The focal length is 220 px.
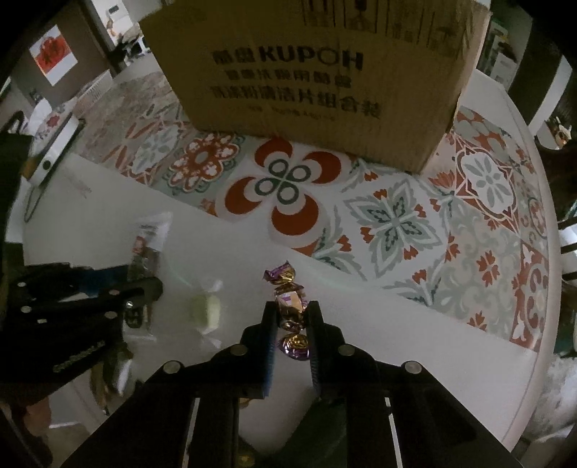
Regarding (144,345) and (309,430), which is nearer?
(309,430)

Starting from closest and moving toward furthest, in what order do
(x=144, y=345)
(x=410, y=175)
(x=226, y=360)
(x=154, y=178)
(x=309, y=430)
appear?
(x=226, y=360), (x=309, y=430), (x=144, y=345), (x=410, y=175), (x=154, y=178)

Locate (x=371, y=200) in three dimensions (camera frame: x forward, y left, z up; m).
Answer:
(0.153, -0.058, 0.035)

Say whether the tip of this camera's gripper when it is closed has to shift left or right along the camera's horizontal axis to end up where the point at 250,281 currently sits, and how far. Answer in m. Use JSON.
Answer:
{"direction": "left", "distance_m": 0.028}

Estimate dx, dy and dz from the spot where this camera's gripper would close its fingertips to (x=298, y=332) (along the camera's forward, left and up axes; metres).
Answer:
(-0.027, -0.002, -0.004)

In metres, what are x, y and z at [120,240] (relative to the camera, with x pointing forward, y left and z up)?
(0.171, 0.168, 0.008)

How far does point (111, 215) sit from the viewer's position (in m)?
0.18

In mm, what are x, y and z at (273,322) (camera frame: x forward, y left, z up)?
(92, 8, -32)

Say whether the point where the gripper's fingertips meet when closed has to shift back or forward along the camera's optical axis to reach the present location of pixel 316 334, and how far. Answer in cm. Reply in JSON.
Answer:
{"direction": "back", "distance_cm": 5.0}

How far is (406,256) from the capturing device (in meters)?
0.14

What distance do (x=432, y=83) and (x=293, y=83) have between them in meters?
0.09

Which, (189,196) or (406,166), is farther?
(189,196)

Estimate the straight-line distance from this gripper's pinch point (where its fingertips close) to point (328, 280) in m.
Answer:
0.03

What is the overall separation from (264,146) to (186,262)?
0.12 meters

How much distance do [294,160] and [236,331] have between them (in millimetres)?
137

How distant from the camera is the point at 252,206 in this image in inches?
6.35

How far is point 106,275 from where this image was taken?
119 millimetres

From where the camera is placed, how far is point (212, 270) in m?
0.15

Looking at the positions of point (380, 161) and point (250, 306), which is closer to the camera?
point (250, 306)

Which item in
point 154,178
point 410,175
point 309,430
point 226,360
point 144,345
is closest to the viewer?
point 226,360

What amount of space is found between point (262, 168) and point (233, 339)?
0.13 meters

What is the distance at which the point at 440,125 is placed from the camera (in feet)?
0.32

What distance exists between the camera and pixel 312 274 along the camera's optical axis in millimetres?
140

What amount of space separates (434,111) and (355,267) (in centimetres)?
11.2

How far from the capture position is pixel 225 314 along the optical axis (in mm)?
137

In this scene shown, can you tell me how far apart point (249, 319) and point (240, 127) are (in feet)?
0.54

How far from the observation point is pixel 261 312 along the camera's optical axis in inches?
5.32
